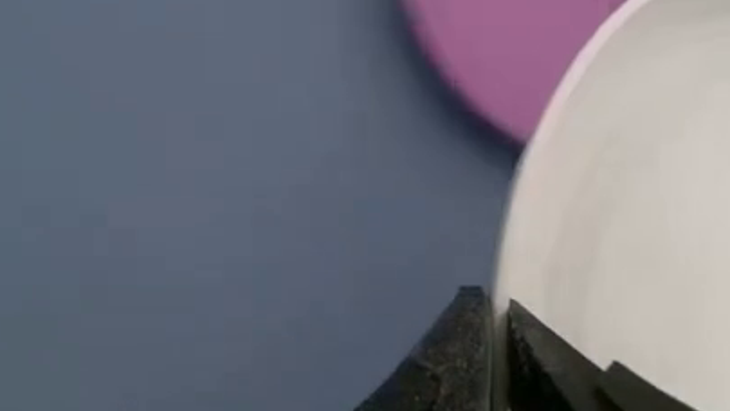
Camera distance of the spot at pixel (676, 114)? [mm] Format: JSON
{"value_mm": 134}

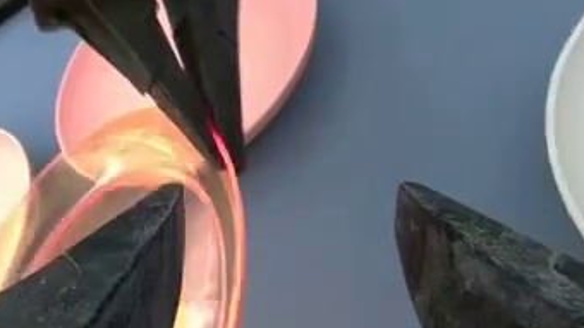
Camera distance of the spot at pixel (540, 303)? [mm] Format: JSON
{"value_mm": 68}

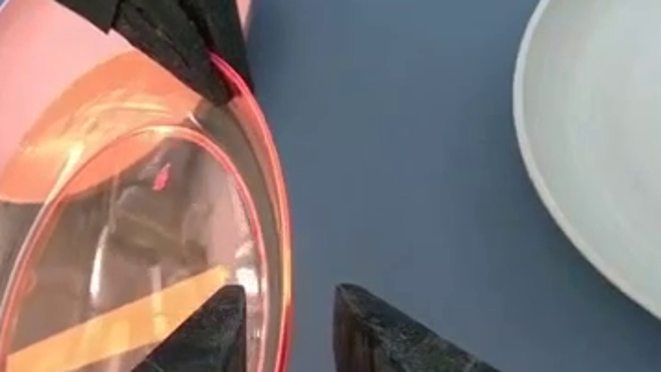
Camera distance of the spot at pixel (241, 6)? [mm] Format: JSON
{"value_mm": 304}

